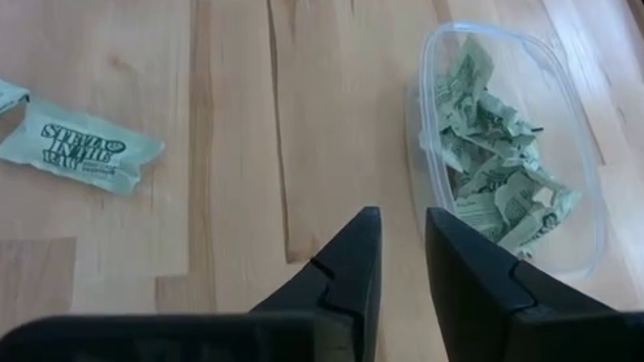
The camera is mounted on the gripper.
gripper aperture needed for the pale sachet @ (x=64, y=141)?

2.9 cm

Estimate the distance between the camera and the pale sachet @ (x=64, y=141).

18.5 cm

